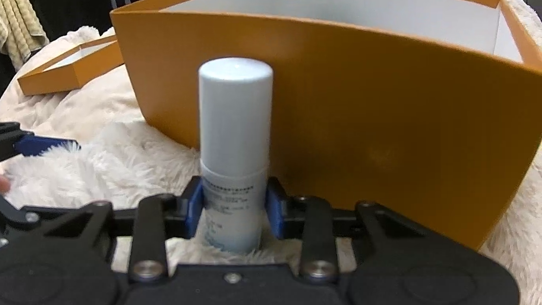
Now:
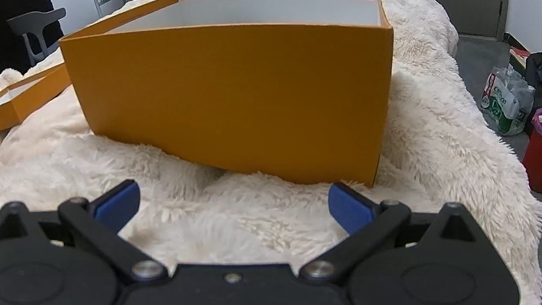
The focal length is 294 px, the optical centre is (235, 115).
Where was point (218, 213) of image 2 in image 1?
hidden
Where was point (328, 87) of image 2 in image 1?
[452, 149]
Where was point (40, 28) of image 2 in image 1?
out of view
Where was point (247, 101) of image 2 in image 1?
[330, 138]
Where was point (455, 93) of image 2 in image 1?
out of view
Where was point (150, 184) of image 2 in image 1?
hidden
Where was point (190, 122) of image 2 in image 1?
hidden
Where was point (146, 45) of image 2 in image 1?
[202, 33]
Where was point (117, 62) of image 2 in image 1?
[169, 47]
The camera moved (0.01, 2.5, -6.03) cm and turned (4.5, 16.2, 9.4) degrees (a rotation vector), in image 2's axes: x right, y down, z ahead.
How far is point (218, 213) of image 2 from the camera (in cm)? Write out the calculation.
Match in image 1: hidden, so can't triangulate
Depth by eye: about 18.3 cm
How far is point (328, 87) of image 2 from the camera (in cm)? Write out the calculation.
Match in image 1: (452, 149)
Lens distortion: too large to triangulate
Depth by eye: about 16.2 cm
